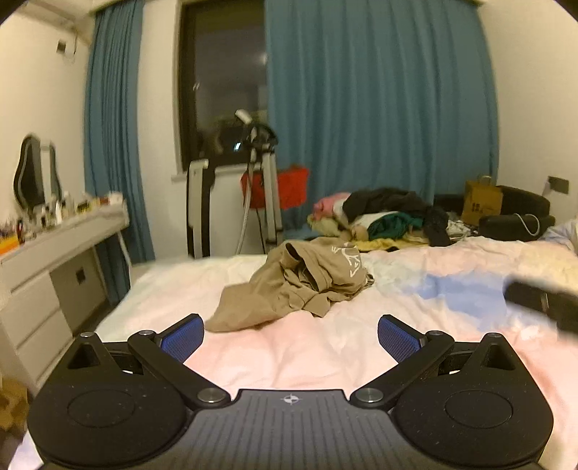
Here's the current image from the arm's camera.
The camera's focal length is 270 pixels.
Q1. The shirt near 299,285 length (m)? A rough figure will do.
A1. Best guess, 0.31 metres.

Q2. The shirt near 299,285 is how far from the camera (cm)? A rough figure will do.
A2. Approximately 51 centimetres.

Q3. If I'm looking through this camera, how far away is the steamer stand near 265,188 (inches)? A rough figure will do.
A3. Somewhere near 45 inches.

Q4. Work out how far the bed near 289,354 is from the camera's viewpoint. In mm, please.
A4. About 380 millimetres.

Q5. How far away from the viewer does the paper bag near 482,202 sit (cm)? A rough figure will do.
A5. 142 centimetres from the camera.

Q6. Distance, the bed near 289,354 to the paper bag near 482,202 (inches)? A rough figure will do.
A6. I'd say 67 inches.

